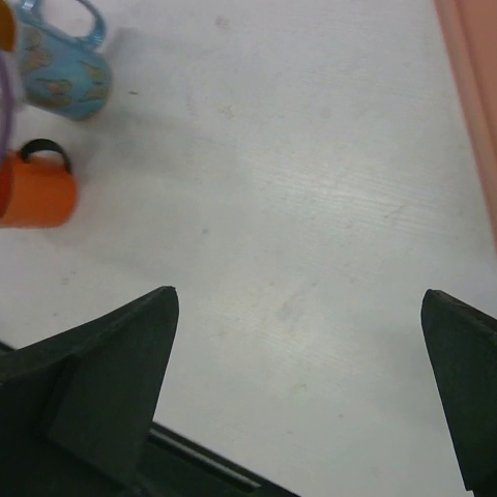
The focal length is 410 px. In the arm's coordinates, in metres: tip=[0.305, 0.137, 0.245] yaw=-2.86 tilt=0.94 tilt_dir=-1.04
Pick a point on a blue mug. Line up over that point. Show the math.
Blue mug: pixel (63, 68)
Spot straight below the gripper: (385, 274)
Error right in the image: about -0.311 m
Error up in the image: about 0.203 m
Image right, in the arm's axes = (cos(yaw), sin(yaw)) = (cos(-2.86), sin(-2.86)) = (-0.961, -0.278)
Image up, in the arm's axes = (-sin(yaw), cos(yaw)) = (0.278, -0.961)
Move = error right * image right + error up * image up = -0.311 * (-0.961, -0.278) + 0.203 * (0.278, -0.961) = (0.355, -0.109) m
New position = tip + move = (0.305, 0.137) + (0.355, -0.109) = (0.660, 0.028) m
Distance to move = sqrt(0.355^2 + (-0.109)^2) = 0.371 m
Already lined up (within 0.02 m)? 0.371 >= 0.02, so no
